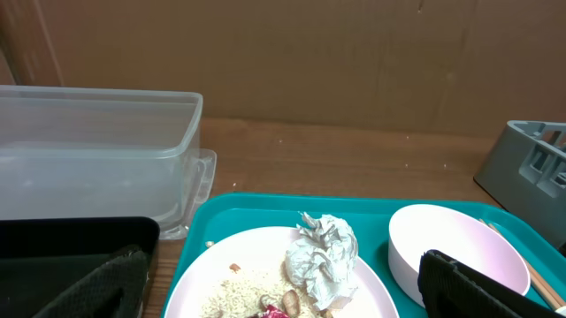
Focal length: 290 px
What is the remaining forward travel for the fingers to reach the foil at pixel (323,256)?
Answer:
About 4.5 inches.
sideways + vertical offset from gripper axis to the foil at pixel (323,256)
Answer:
Right by 1.4 inches / down by 4.3 inches.
